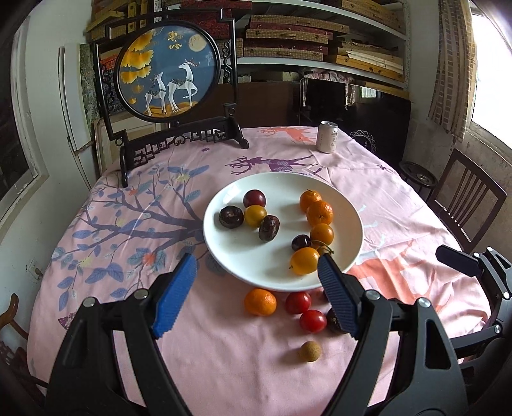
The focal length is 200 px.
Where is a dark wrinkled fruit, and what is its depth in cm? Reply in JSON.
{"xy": [230, 215], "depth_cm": 31.2}
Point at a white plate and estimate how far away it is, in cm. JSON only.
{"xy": [260, 263], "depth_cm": 26.7}
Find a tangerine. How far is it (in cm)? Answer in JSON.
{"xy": [260, 302], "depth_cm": 19.8}
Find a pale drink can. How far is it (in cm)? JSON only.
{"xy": [328, 130], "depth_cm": 52.4}
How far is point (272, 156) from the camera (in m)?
0.535
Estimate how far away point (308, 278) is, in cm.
24.3
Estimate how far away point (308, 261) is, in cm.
23.6
